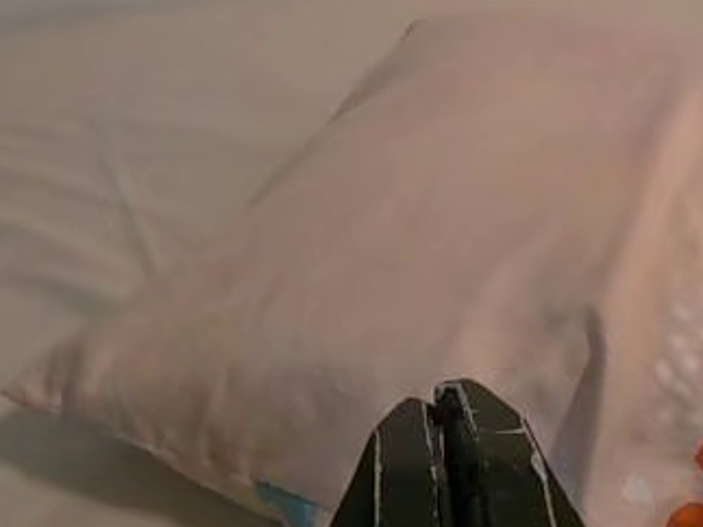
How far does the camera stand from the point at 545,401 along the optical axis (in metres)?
0.34

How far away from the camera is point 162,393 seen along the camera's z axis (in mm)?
398

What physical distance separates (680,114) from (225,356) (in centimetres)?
23.8

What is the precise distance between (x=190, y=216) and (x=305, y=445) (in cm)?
29.5

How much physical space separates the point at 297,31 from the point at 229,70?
0.08m

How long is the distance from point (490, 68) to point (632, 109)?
0.263 ft

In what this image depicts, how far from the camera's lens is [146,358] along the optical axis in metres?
0.40

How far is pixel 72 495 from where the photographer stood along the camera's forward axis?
0.47 metres

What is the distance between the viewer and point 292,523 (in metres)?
0.40

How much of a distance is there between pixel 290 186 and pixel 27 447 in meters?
0.21

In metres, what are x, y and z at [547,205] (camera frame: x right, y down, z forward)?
(0.084, -0.024, 0.383)

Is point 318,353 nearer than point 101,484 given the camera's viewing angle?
Yes

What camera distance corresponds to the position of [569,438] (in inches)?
13.17

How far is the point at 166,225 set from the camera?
2.046ft

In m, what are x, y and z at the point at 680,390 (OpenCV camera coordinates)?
(0.125, 0.049, 0.332)

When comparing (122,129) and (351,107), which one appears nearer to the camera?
(351,107)

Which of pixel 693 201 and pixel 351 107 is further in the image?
pixel 351 107

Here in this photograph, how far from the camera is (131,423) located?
1.335 feet

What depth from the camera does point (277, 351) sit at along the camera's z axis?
1.249 feet

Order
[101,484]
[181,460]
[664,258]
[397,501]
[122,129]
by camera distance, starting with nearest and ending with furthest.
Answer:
[397,501]
[664,258]
[181,460]
[101,484]
[122,129]

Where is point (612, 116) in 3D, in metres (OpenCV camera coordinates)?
(0.123, -0.069, 0.420)

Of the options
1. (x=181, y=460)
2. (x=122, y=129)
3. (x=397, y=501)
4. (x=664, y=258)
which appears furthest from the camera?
(x=122, y=129)

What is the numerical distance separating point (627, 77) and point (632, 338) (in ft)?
0.53
